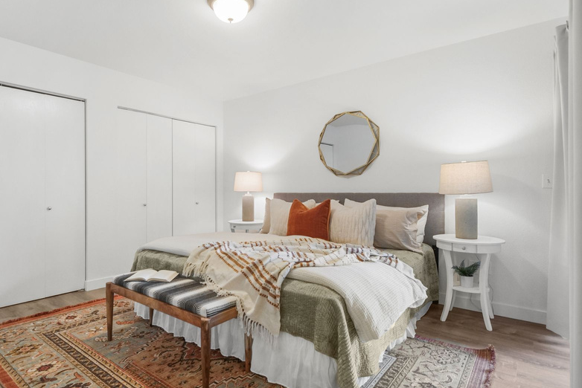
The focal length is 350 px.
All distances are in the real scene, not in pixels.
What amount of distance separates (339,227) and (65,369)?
2362 millimetres

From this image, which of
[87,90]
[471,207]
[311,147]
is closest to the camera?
[471,207]

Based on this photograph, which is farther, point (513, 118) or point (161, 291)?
point (513, 118)

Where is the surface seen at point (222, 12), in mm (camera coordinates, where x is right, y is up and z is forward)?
(-515, 1347, 2570)

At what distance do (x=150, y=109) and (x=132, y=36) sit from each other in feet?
4.47

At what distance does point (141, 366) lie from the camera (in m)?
2.06

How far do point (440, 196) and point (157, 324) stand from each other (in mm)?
2838

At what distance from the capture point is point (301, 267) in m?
2.11

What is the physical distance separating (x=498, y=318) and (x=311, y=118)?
2.87 metres

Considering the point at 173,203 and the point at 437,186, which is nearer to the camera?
the point at 437,186

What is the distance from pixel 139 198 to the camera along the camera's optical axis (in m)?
4.24

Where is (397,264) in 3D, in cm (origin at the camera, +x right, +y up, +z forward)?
(74, -50, 251)

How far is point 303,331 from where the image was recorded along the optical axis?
1.84m

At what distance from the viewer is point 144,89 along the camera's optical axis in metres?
4.31

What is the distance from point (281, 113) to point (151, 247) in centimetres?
264

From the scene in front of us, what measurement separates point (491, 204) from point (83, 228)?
417cm

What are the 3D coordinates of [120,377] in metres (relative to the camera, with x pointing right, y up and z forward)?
(-1.01, -1.09, 1.93)

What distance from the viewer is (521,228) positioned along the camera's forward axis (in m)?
3.21

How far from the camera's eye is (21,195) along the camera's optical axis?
10.5ft

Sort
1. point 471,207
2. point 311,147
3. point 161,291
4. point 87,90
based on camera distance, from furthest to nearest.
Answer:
point 311,147 > point 87,90 > point 471,207 > point 161,291

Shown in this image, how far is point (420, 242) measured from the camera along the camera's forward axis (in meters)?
3.33

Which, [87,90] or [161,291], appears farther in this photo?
[87,90]

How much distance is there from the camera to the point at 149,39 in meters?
3.19
